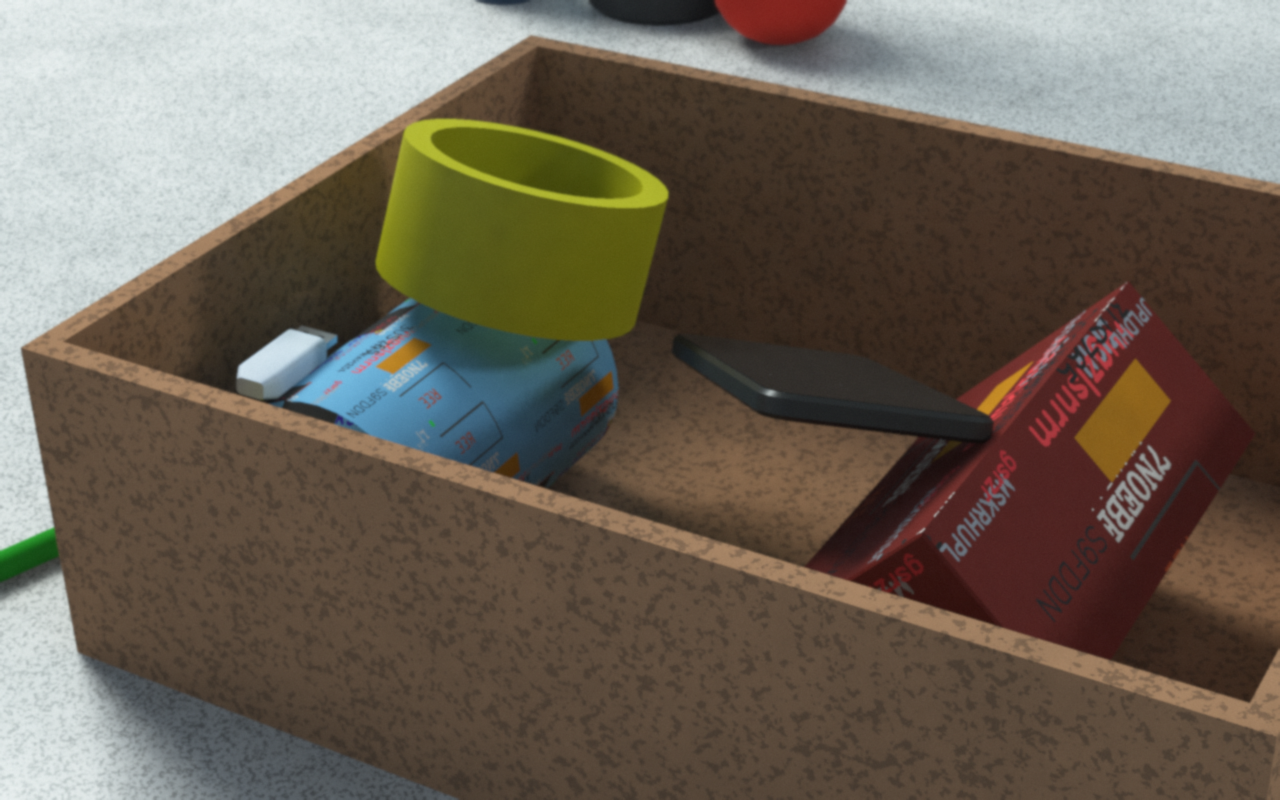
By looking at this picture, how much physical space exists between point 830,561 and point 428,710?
0.132 m

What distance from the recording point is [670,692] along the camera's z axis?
62.2 centimetres

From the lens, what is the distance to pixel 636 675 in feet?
2.054

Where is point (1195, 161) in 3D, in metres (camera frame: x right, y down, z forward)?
(0.272, -0.117, 1.086)

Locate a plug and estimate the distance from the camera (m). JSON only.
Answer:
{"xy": [283, 363], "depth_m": 0.742}

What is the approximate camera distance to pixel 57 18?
1.286 m

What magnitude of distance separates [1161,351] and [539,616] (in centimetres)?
23.3

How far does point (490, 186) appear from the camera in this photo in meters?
0.730

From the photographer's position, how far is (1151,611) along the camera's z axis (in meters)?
0.764

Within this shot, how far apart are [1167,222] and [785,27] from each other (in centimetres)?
43.1

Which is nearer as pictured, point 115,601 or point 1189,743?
point 1189,743

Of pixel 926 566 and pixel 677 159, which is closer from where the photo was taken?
pixel 926 566

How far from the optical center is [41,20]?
128.4 centimetres

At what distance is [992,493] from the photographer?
2.092 ft

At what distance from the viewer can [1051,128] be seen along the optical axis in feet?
3.685

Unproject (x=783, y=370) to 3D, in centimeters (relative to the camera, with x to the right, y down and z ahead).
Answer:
(4.6, -0.9, 70.7)

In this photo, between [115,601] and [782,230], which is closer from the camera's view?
[115,601]

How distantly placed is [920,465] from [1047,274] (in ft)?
0.498
